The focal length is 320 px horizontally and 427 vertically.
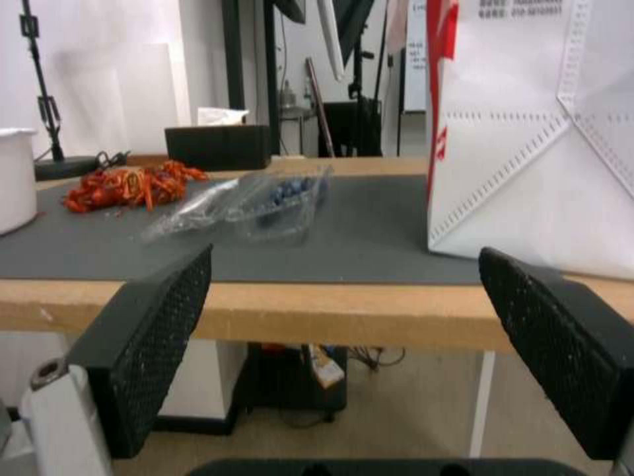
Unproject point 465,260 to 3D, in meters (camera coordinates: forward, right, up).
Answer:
(0.298, 0.136, -0.014)

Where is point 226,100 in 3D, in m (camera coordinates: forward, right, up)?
(1.132, -0.326, 0.373)

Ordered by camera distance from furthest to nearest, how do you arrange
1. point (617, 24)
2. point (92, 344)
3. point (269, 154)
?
point (269, 154), point (617, 24), point (92, 344)

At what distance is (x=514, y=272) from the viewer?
100 mm

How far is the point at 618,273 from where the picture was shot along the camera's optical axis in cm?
26.1

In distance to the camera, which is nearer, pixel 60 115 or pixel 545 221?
pixel 545 221

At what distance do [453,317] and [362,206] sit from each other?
24.5 cm

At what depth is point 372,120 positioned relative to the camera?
6.850 ft

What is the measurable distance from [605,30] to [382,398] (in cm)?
115.7

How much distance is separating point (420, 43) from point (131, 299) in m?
2.698

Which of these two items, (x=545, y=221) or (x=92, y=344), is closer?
(x=92, y=344)

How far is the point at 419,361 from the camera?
4.572ft

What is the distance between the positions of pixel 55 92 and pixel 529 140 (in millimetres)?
1136

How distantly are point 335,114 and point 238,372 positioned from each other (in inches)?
81.80

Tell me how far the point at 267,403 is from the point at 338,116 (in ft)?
7.037

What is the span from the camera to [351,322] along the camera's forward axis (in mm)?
235

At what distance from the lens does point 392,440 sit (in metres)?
1.096

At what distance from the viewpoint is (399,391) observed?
4.154ft

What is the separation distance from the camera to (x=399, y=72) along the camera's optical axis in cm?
269.9

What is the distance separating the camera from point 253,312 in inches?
9.48

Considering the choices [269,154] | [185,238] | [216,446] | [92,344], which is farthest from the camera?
[216,446]

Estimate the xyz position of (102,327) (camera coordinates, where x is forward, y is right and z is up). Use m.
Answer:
(0.075, -0.051, -0.015)

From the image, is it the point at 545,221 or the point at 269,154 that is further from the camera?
the point at 269,154
